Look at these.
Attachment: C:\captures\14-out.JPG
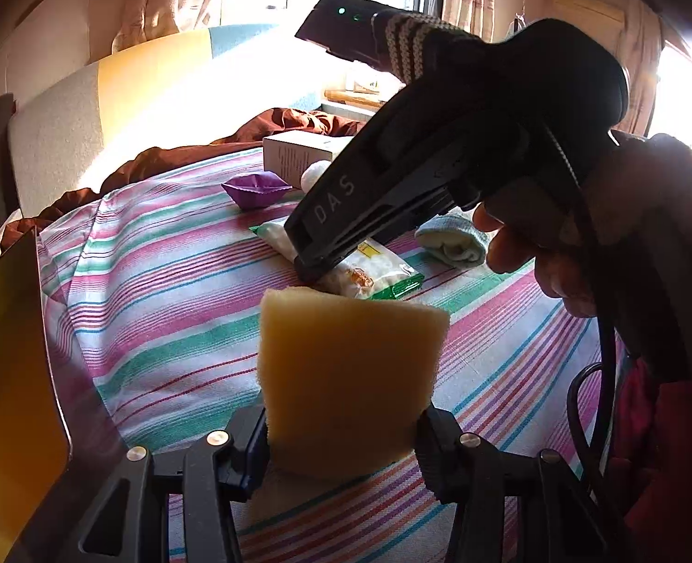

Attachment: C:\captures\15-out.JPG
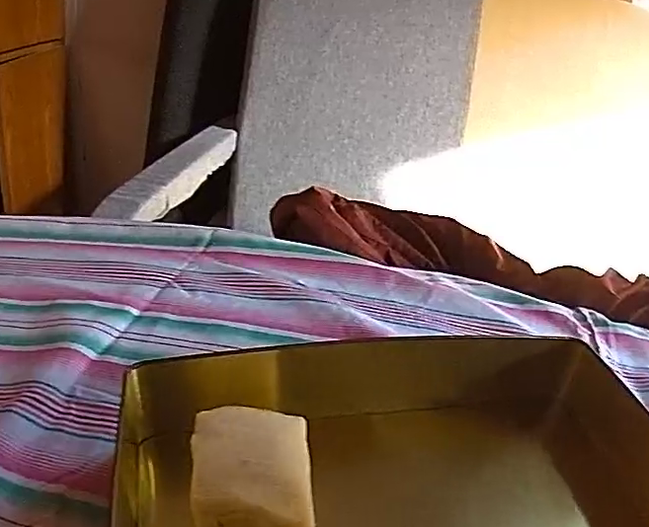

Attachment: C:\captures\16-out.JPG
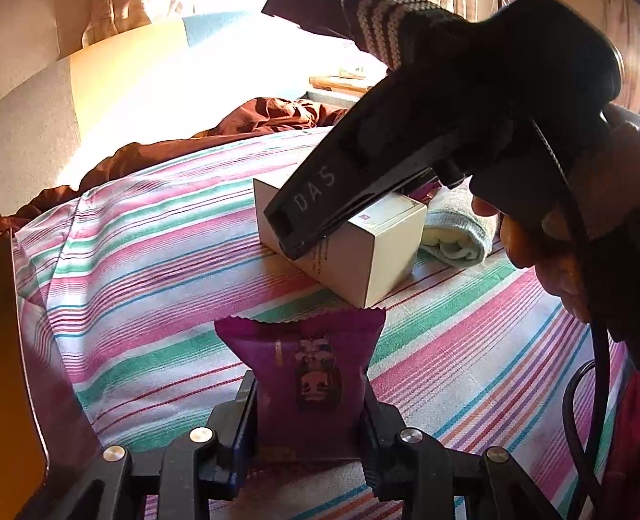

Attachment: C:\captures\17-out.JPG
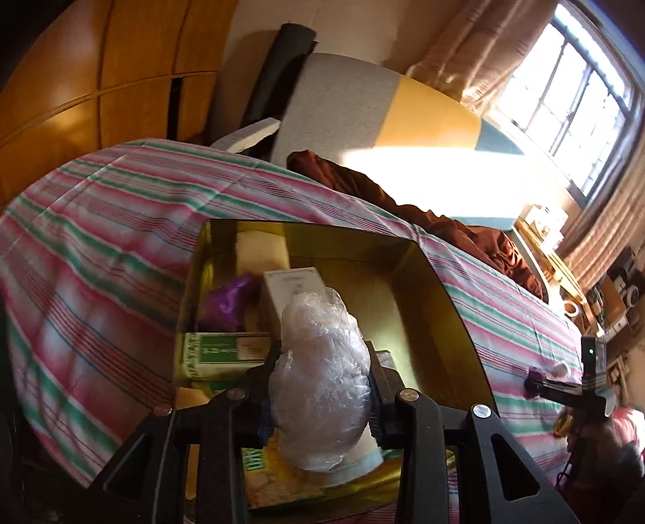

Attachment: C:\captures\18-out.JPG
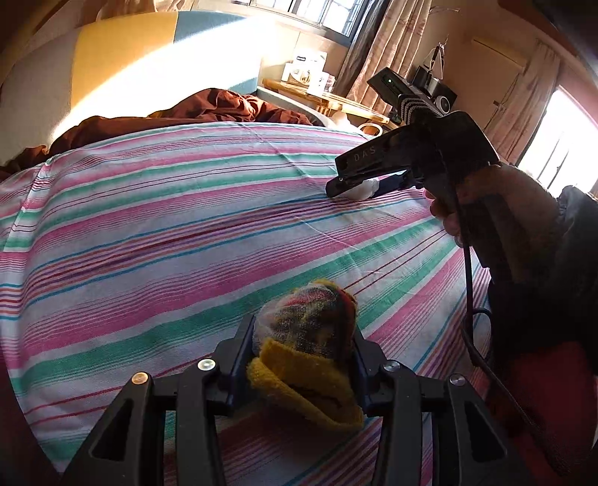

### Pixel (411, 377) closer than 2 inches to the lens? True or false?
False.

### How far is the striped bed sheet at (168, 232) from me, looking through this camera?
Roughly 6.0 inches.

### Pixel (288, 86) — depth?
Roughly 34.1 inches.

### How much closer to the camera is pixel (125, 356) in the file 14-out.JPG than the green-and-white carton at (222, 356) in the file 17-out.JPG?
2.0 inches.

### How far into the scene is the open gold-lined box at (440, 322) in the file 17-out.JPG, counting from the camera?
Roughly 10.8 inches.

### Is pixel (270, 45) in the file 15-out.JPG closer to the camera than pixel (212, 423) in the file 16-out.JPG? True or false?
False.

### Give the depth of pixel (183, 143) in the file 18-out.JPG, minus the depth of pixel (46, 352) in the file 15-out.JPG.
-5.4 inches.

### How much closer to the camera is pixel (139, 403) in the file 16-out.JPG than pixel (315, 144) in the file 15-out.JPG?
36.7 inches.

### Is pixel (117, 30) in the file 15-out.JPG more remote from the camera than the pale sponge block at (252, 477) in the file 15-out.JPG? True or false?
True.

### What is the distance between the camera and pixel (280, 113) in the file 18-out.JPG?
Roughly 21.4 inches.

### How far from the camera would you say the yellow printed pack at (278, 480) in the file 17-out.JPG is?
Roughly 5.0 inches.

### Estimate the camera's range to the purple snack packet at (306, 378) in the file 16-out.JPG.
Roughly 3.2 inches.

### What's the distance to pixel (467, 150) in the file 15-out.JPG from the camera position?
Roughly 39.4 inches.

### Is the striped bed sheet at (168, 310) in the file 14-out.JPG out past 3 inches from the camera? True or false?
True.

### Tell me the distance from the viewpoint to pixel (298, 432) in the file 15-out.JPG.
Roughly 11.2 inches.

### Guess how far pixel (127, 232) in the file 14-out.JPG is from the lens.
Roughly 8.6 inches.

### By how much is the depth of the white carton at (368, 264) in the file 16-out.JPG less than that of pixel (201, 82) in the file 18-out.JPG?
17.9 inches.

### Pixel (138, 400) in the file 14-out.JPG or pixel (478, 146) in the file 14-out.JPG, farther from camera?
Pixel (138, 400) in the file 14-out.JPG.

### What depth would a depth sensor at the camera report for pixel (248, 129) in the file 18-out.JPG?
Roughly 13.1 inches.

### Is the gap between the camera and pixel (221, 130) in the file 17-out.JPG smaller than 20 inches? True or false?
False.

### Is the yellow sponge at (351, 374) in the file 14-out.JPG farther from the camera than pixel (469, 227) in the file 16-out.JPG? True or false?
False.

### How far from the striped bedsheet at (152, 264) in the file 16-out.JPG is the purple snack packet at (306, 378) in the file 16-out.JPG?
Roughly 6.4 inches.

